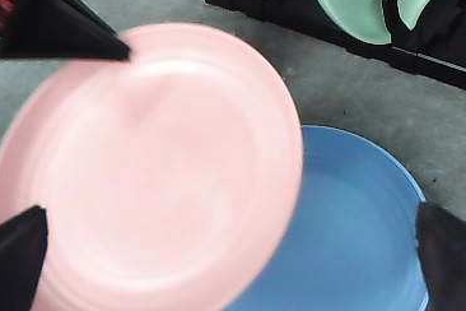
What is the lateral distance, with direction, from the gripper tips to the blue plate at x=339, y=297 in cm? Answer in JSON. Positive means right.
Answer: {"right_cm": 7.3}
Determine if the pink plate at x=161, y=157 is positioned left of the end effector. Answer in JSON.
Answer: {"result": true}
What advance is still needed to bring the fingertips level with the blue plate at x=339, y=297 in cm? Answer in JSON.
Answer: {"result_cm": 20.9}
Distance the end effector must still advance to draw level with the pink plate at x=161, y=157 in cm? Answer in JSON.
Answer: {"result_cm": 22.7}
